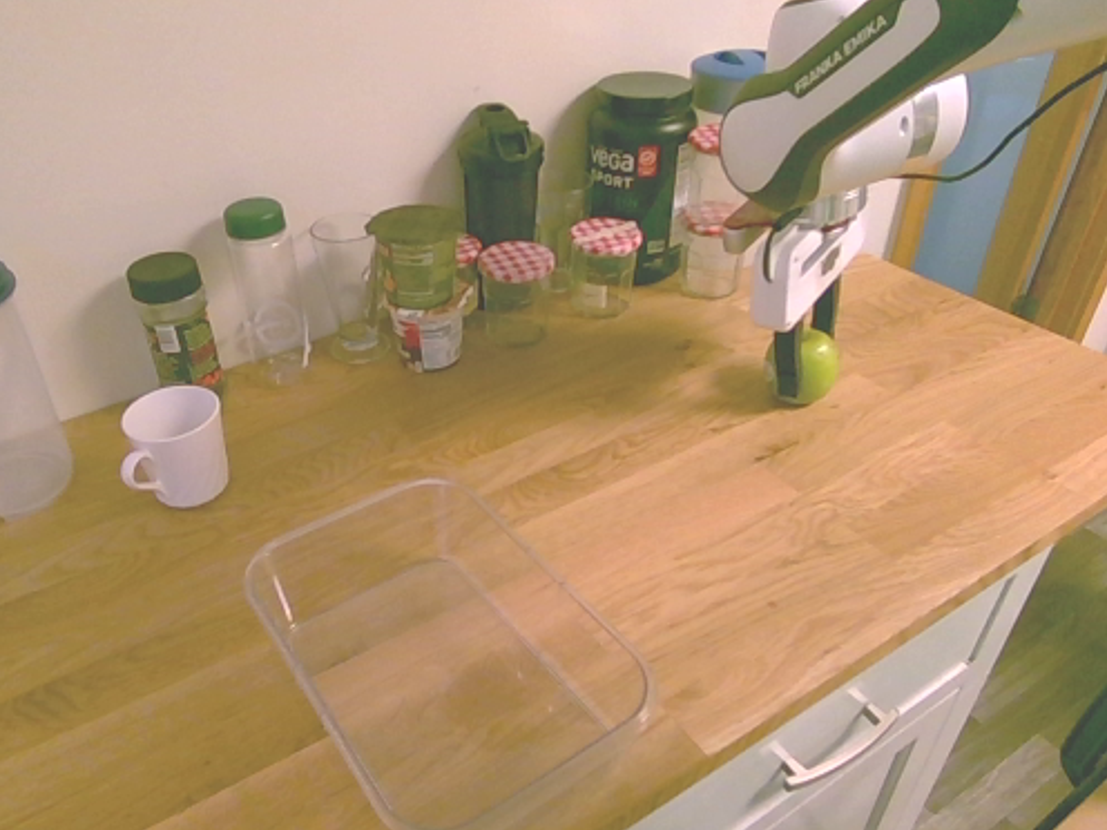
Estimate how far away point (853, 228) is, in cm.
82.3
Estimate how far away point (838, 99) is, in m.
0.542
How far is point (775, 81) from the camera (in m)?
0.588
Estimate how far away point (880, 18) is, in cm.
49.8
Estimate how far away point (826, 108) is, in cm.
55.2
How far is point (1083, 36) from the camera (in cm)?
45.6
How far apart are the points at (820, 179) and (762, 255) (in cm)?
11.5
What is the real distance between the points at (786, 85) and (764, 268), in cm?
17.7
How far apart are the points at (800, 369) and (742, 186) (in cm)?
24.0
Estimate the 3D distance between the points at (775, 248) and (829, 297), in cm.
16.4
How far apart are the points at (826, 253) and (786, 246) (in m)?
0.080
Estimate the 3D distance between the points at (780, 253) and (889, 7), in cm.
25.0
